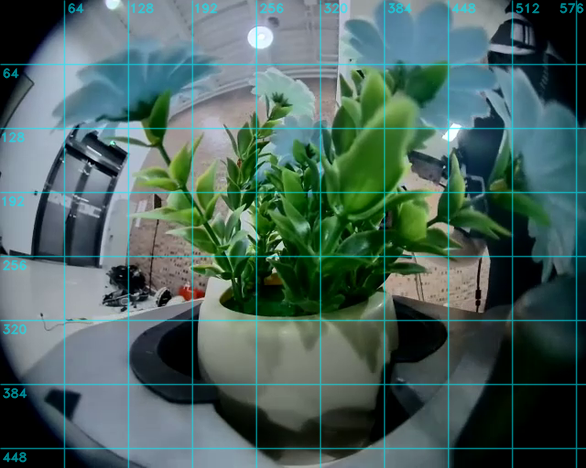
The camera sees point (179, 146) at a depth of 233 cm.
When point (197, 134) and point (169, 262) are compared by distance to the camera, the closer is point (169, 262).
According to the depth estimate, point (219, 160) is 203 cm from the camera.
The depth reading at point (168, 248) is 182 cm.
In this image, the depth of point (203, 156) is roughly 211 cm.
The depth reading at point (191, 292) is 155 cm.
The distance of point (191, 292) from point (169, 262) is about 73 cm.
